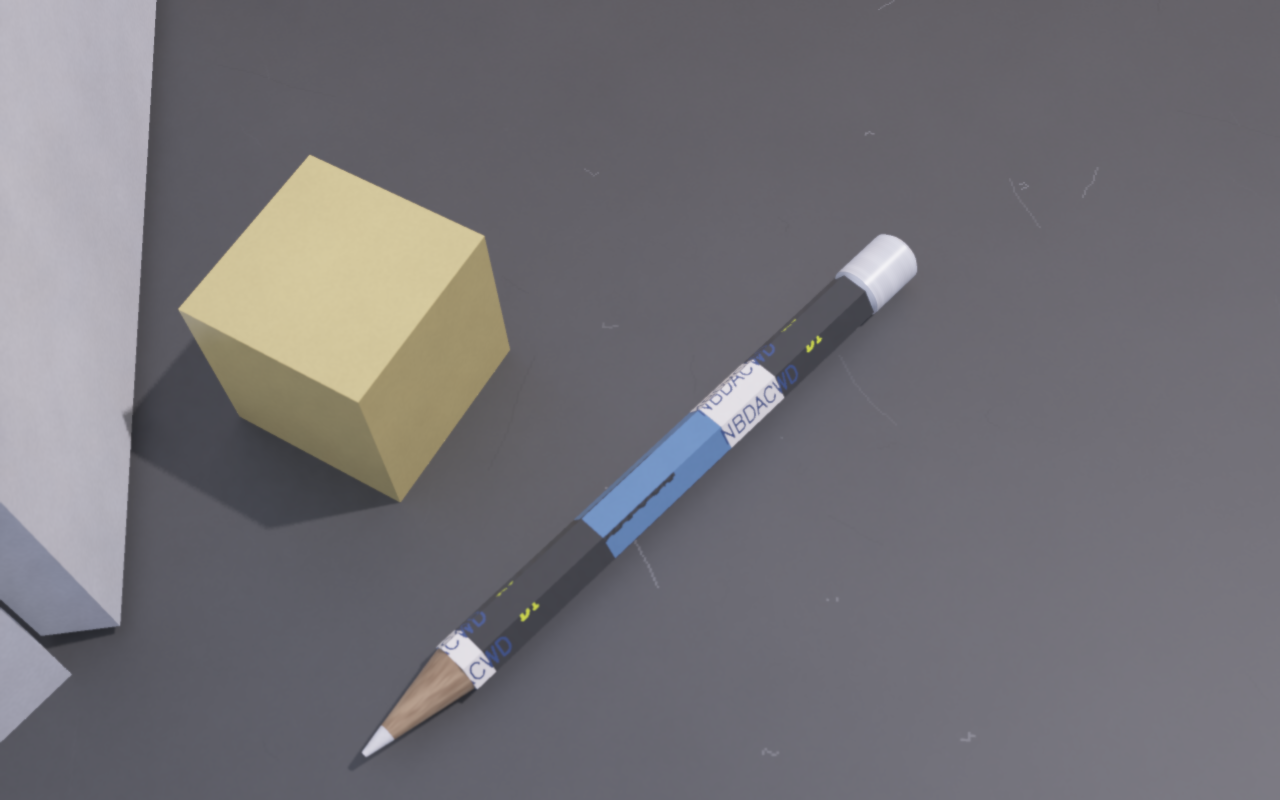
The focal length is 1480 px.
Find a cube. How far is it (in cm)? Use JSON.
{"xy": [352, 325], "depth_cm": 25.1}
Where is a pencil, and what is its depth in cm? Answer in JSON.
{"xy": [650, 486], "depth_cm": 26.5}
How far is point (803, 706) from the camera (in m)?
0.254
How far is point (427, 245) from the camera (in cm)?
25.9
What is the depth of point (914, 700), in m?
0.254
